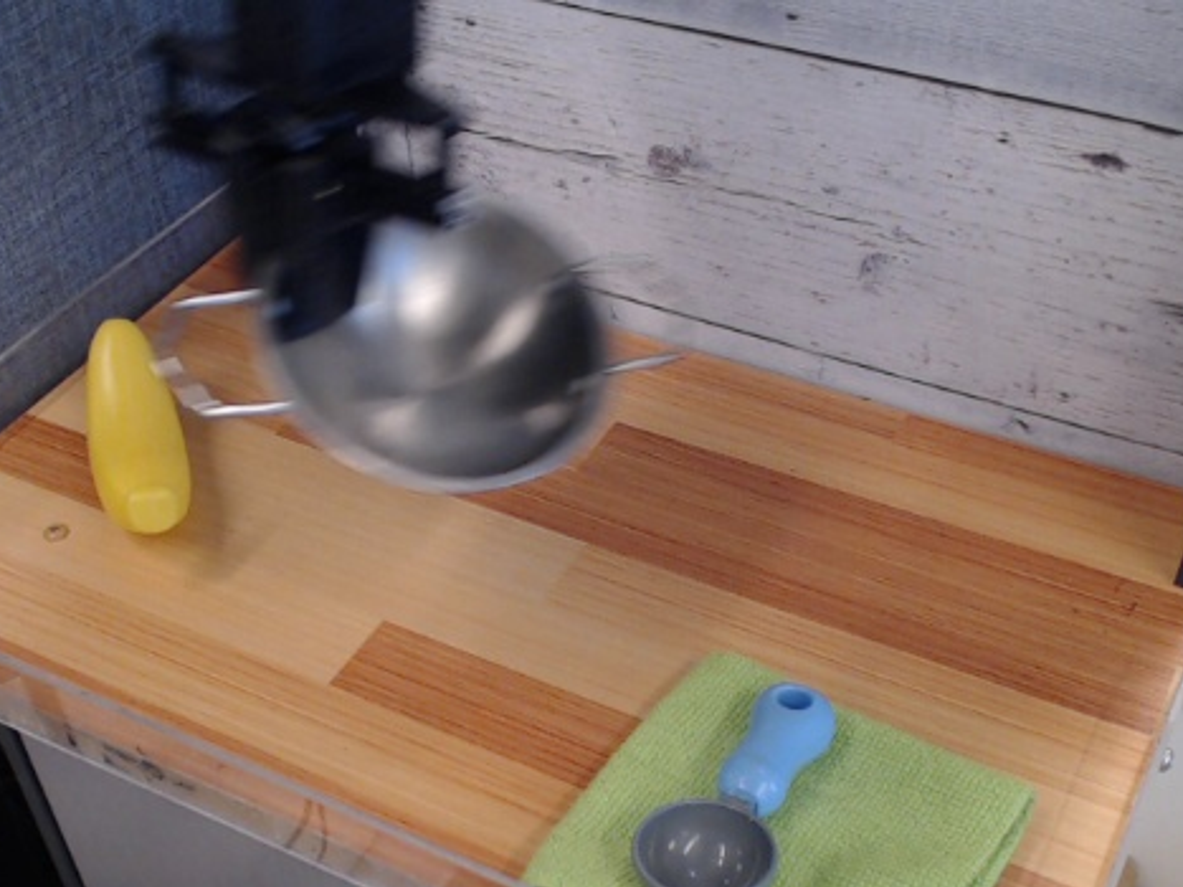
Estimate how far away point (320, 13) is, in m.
0.370
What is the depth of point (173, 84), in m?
0.413
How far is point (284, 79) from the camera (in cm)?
37.7
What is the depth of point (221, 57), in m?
0.402
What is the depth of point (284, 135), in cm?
40.7
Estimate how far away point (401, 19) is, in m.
0.395
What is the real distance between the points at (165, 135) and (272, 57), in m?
0.058
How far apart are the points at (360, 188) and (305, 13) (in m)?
0.043
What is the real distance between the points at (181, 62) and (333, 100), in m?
0.051
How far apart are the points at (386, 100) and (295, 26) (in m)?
0.027
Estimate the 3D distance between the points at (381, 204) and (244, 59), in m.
0.048
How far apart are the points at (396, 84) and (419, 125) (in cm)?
2.5
